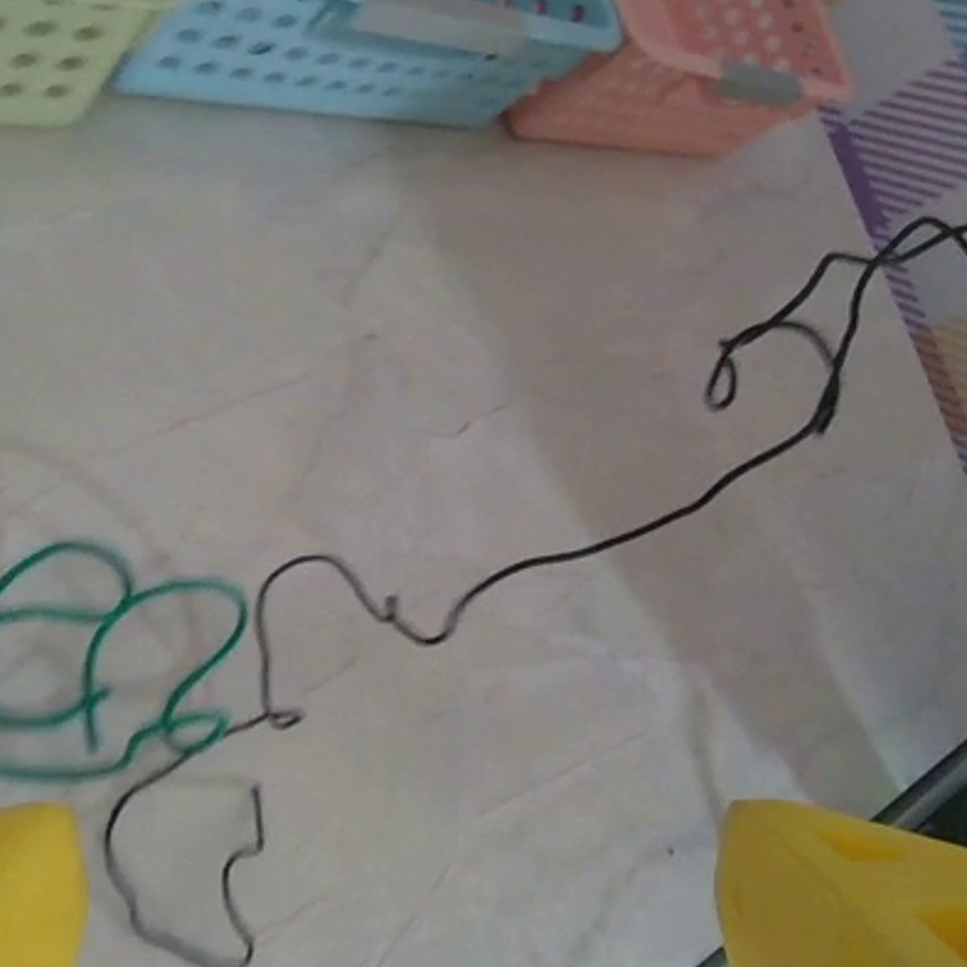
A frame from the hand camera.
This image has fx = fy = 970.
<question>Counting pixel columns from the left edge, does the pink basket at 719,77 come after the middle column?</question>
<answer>yes</answer>
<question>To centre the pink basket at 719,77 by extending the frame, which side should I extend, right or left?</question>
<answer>right</answer>
